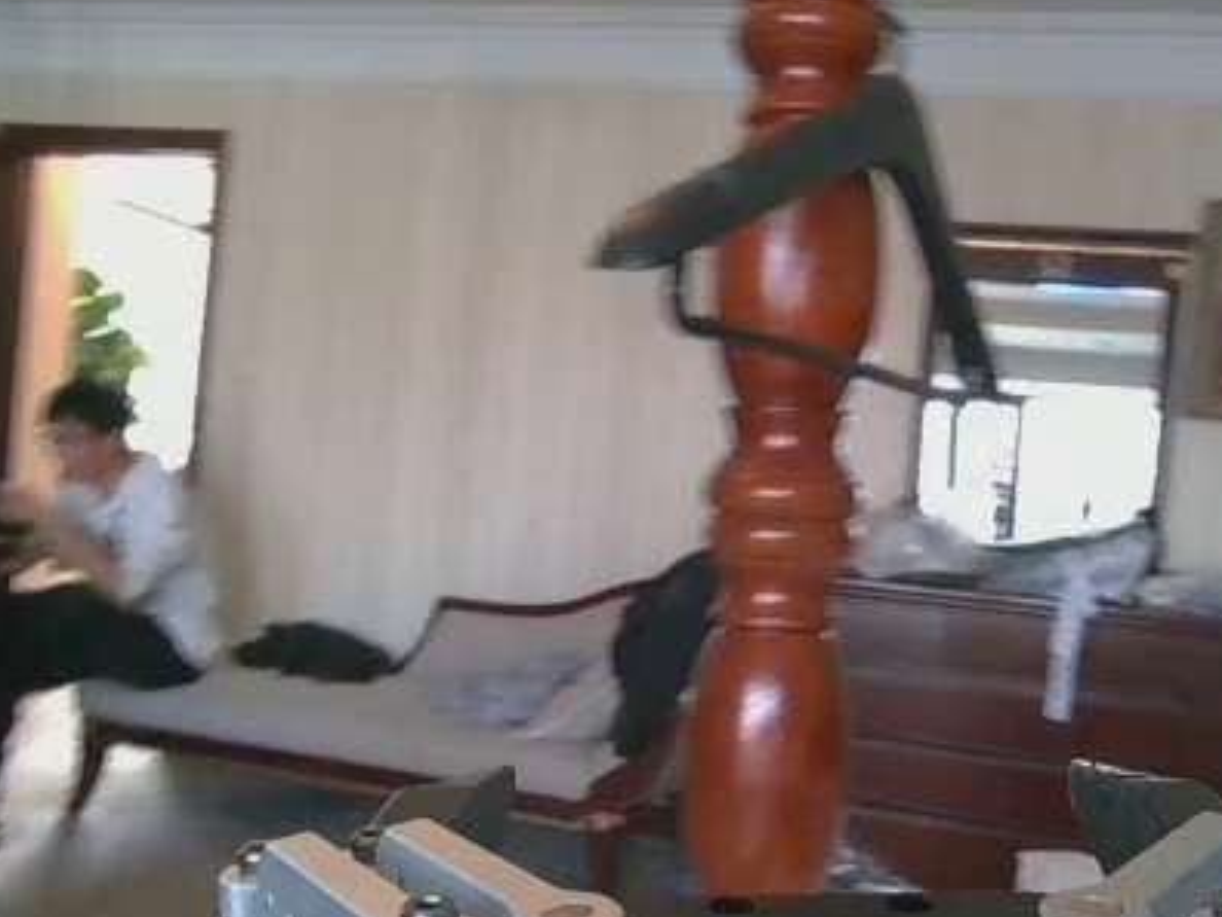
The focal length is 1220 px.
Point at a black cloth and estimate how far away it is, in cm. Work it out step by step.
Position in the image: (310, 649)
Opposite edges: (250, 639), (396, 665)
Size in pixels = sqrt((396 - 250)^2 + (665 - 639)^2) = 148 px
Physical size: about 46.4 cm
Distance from the camera = focal length * physical size / size in pixels = 1220 * 46.4 / 148 = 382.5 cm
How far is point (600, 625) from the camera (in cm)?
361.6
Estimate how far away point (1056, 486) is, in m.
3.458
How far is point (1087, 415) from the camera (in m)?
3.447
